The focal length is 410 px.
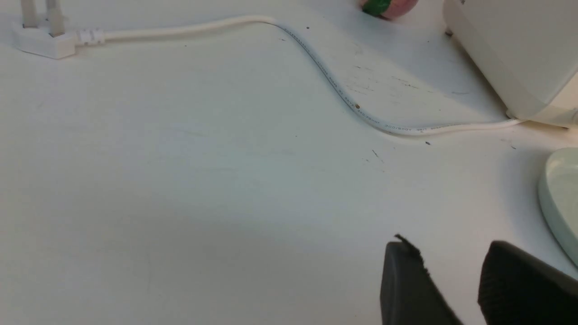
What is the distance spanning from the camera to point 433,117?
36.0cm

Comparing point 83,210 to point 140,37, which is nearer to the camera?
point 83,210

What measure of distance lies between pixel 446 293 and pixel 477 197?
0.098 metres

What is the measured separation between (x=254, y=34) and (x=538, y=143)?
284 millimetres

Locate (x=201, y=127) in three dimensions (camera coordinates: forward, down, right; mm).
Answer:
(259, -25, -57)

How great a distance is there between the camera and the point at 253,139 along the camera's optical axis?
267 mm

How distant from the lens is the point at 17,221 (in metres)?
0.177

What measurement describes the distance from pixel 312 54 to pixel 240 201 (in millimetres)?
188

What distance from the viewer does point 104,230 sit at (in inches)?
7.52

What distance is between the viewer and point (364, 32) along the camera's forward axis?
435 millimetres

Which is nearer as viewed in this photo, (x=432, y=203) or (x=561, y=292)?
(x=561, y=292)

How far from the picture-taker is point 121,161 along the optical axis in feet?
0.726

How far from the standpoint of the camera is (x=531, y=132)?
40.0 cm

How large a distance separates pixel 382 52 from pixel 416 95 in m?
0.069

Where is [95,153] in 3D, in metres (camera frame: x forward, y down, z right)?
(0.220, -0.008, -0.105)

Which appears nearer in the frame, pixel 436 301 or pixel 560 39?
pixel 436 301

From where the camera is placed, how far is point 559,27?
0.350 m

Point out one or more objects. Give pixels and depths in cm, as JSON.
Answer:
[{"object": "plug", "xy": [43, 38], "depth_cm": 25.4}]
